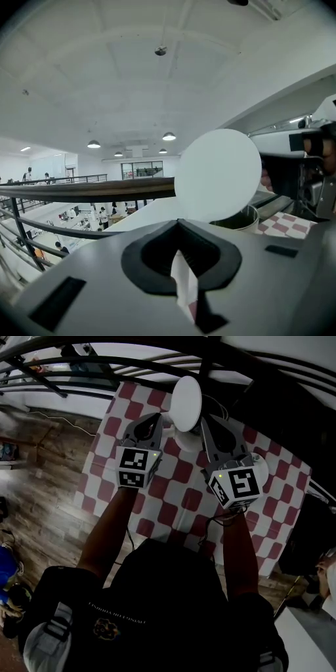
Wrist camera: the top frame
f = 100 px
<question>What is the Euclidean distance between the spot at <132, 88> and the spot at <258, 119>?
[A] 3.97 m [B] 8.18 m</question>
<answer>[A]</answer>
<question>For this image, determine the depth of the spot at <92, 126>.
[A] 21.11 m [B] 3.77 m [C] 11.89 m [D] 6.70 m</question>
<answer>[B]</answer>
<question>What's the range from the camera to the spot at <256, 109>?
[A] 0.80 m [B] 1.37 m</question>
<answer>[B]</answer>
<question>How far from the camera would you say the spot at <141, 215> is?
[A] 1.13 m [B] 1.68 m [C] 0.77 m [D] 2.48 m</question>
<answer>[B]</answer>
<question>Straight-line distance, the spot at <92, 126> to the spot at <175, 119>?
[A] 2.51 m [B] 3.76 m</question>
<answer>[B]</answer>
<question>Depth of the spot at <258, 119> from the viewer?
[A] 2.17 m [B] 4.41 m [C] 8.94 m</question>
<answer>[A]</answer>
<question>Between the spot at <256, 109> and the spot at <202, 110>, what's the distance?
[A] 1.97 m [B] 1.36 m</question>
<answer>[A]</answer>
